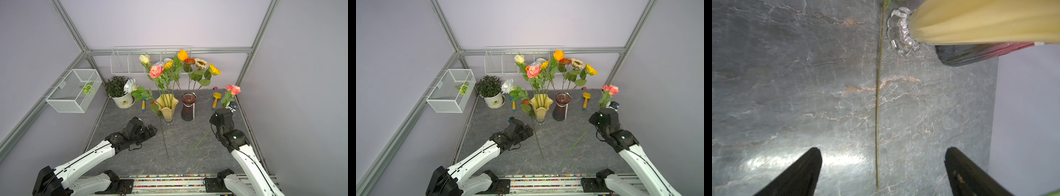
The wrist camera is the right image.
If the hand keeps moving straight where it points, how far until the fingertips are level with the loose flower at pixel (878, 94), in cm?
13.4 cm.
